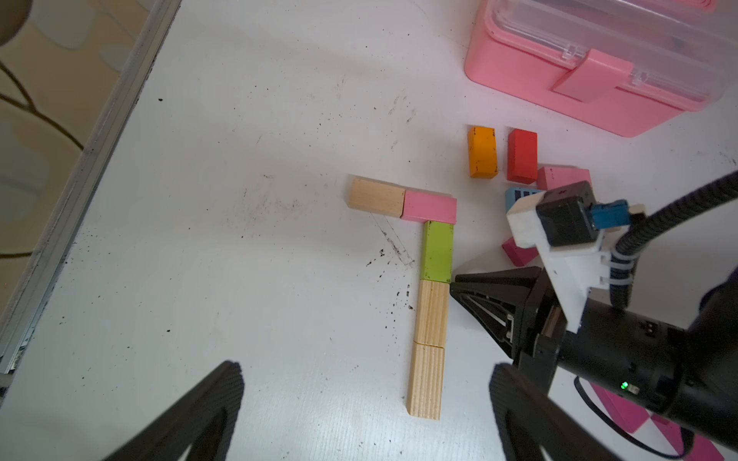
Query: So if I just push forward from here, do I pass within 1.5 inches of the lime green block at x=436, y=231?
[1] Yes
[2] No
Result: 2
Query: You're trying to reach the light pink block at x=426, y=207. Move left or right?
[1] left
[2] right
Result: 2
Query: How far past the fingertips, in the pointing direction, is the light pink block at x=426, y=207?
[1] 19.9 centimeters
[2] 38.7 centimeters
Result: 1
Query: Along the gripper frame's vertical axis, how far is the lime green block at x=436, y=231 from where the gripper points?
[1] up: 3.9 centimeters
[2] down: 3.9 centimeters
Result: 2
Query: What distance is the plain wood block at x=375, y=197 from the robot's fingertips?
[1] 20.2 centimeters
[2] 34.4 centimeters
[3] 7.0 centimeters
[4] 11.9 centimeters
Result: 1
